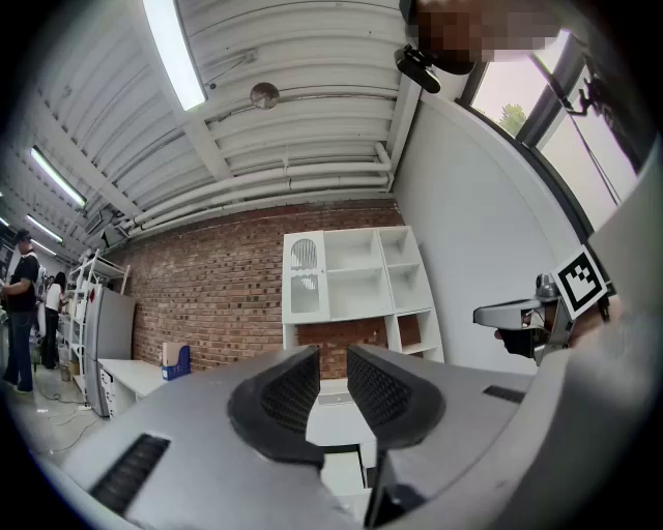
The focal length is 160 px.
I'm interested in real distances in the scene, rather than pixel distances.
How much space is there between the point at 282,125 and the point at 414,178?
1.39 meters

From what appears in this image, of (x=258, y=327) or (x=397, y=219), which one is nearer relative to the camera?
(x=258, y=327)

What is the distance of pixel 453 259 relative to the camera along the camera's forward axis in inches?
37.49

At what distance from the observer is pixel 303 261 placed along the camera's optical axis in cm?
107.5

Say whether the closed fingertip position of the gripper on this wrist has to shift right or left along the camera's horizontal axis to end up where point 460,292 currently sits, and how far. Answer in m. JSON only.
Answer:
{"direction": "right", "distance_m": 0.870}

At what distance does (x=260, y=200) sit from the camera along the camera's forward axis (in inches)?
61.20

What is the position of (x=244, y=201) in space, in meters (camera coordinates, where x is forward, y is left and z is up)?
(1.570, 0.993, 0.719)

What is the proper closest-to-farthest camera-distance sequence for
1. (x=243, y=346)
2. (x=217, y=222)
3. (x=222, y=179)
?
(x=243, y=346) < (x=222, y=179) < (x=217, y=222)

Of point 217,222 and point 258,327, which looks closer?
point 258,327

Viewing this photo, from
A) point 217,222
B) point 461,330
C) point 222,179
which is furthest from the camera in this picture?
point 217,222

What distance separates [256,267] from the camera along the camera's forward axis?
4.631 ft

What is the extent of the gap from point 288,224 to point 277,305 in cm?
85.7

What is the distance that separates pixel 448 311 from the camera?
1.00 meters

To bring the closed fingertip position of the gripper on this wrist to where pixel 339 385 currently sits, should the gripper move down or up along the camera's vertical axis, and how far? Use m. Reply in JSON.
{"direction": "down", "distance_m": 0.758}

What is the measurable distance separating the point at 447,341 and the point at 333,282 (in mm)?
1033

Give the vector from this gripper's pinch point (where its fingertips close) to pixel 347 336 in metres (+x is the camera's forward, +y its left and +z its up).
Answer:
(1.059, -0.112, -0.525)

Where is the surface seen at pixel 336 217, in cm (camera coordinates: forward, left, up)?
(162.7, -4.0, 49.8)

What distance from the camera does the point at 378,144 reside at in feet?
4.66

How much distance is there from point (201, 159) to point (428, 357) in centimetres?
289.4

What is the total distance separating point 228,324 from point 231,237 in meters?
0.94

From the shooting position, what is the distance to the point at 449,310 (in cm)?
99.0

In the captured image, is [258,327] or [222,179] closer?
[258,327]

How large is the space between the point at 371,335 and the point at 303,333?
54.9cm

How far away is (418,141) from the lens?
1.11 meters

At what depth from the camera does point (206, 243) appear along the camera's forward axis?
153.6cm

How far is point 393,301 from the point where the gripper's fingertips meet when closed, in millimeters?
955

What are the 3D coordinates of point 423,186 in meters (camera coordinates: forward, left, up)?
(1.193, -0.808, 0.692)
